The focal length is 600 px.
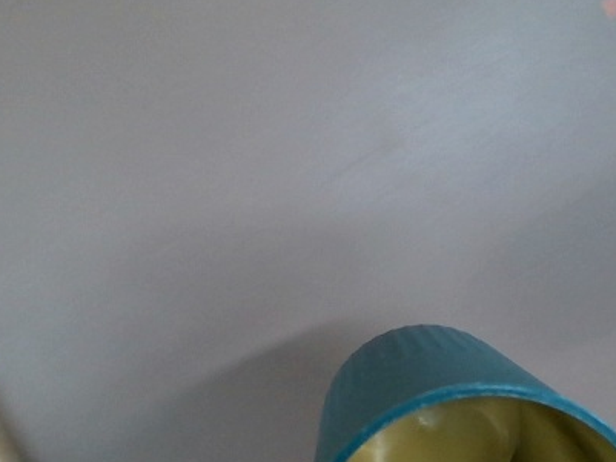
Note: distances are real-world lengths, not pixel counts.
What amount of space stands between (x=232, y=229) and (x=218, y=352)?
71 mm

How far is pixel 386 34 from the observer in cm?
32.8

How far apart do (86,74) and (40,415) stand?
0.193m

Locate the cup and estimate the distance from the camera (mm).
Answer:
(504,455), 200 mm

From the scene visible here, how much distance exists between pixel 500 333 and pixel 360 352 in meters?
0.172

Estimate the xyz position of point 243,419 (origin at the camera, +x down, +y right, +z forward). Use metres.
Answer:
(0.110, -0.037, 0.341)

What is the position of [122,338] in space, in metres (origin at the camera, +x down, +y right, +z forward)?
(0.061, -0.105, 0.341)

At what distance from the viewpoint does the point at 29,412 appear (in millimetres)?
345

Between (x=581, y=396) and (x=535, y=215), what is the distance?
11.2 centimetres

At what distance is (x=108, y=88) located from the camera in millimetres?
335

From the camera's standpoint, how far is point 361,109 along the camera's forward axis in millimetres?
330

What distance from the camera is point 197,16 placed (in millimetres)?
331

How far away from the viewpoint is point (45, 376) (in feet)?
1.127

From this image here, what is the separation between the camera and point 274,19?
329mm

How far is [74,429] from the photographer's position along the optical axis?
1.130 ft
